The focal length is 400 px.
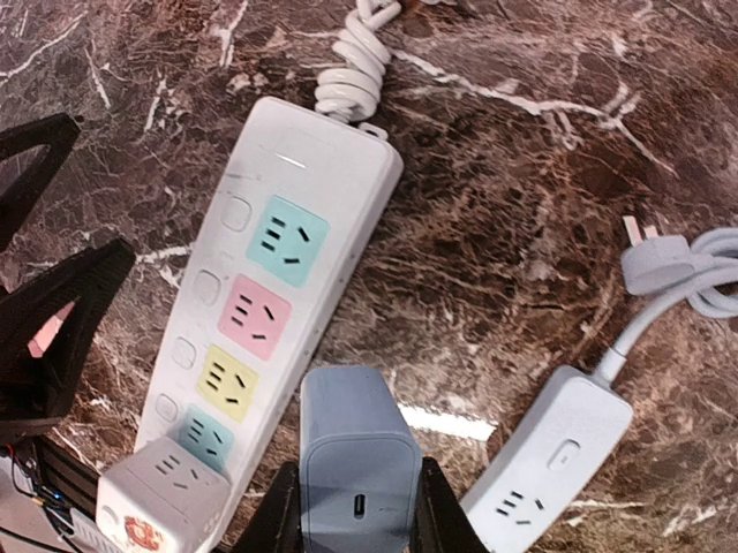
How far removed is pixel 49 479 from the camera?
312 millimetres

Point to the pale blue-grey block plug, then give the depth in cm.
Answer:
[358,444], 7.9 cm

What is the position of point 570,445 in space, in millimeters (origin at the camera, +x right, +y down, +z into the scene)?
(101, 80, 158)

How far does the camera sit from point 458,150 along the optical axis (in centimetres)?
18.9

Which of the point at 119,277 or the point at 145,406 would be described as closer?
the point at 119,277

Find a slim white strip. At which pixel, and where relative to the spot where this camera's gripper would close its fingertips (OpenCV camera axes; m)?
(542, 460), offset (0.088, 0.036, 0.068)

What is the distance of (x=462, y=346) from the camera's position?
195 mm

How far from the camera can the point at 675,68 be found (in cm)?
15.1

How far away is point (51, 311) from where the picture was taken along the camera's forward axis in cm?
9.3

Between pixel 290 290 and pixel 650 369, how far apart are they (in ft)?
0.642

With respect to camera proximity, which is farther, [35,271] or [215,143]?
[35,271]

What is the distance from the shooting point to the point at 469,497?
7.37 inches

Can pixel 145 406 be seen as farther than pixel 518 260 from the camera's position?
Yes

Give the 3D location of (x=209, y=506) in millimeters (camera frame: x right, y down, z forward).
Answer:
(-81, 125, 181)

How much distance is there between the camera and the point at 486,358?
193 mm

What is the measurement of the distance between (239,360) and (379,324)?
0.247 ft

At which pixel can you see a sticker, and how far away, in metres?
(142,532), 0.152 metres

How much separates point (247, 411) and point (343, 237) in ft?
0.343

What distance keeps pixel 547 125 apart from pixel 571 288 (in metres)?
0.084

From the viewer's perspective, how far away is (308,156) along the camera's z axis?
0.576ft
